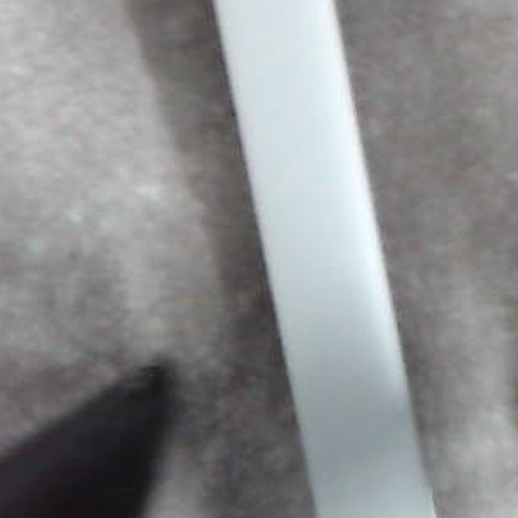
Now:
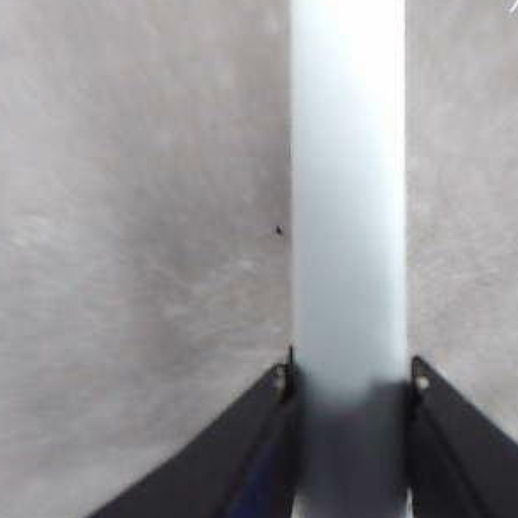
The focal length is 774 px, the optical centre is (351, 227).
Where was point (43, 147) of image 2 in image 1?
out of view
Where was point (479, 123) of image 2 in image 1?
out of view
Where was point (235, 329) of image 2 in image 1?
[98, 343]
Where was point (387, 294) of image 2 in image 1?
moved
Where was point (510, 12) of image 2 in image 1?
out of view
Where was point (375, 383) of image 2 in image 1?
moved
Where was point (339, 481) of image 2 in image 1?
moved
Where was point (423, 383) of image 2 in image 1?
on the gripper
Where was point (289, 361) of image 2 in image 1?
on the gripper
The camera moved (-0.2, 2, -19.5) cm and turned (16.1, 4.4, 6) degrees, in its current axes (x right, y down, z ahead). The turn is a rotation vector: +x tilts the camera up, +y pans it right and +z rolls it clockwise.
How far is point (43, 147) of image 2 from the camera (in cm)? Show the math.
Same point in image 1: out of view, so can't triangulate
Depth by eye ≈ 33.9 cm
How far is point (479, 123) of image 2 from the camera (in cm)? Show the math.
Same point in image 1: out of view, so can't triangulate
Depth by eye ≈ 36.4 cm
